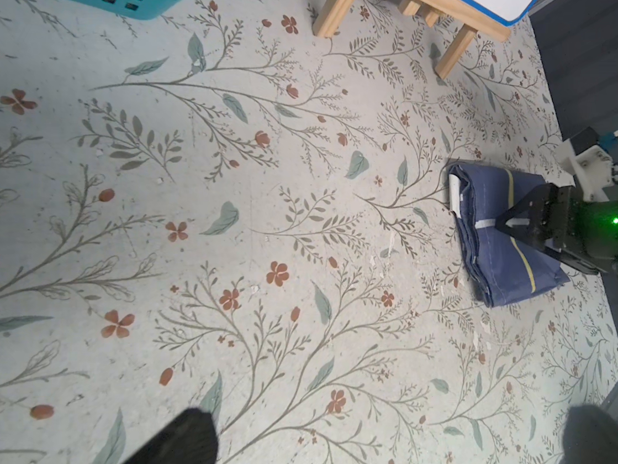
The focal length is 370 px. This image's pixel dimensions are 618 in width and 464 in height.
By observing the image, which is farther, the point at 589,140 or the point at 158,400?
the point at 589,140

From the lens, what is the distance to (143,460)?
84 millimetres

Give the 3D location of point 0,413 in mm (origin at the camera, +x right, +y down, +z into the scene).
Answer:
(-125, 70, 189)

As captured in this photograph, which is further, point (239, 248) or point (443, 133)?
point (443, 133)

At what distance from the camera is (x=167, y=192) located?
9.36 inches

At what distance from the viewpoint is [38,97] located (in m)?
0.217

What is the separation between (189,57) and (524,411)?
45.1cm

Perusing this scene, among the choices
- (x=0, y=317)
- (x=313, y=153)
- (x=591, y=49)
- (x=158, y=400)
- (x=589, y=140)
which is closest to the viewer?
(x=0, y=317)

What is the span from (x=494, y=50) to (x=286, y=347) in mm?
539

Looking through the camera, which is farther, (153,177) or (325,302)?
(325,302)

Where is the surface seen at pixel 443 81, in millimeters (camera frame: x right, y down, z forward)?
(169, -177, 434)

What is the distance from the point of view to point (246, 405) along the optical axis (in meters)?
0.236

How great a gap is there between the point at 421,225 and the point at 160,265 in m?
0.226

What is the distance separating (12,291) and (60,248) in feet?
0.078

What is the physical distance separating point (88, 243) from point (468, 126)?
0.409 metres

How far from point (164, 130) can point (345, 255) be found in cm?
14.5

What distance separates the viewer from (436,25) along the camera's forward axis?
0.450 meters

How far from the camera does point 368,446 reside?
272 millimetres

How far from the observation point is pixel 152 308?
223 mm

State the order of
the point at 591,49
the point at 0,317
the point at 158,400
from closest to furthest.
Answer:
1. the point at 0,317
2. the point at 158,400
3. the point at 591,49

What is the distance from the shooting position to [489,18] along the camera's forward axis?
13.57 inches

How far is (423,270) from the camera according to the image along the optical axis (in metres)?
0.335

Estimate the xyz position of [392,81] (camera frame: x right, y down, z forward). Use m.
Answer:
(0.089, -0.149, 0.376)
